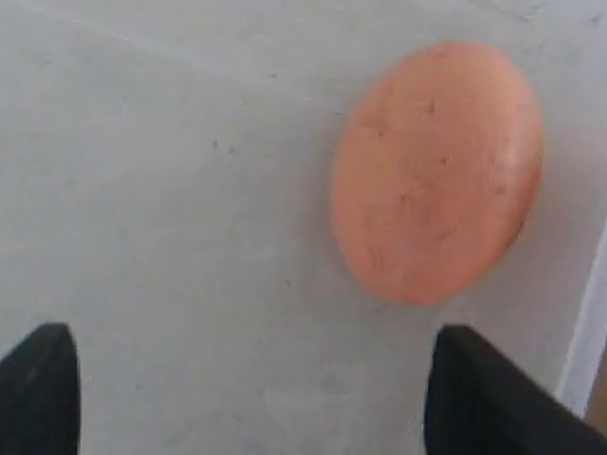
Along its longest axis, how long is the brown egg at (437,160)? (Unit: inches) Somewhere around 2 inches.
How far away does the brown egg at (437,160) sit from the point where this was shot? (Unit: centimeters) The camera is 16 centimeters from the brown egg at (437,160).
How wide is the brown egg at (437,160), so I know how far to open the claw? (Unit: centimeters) roughly 4 centimeters
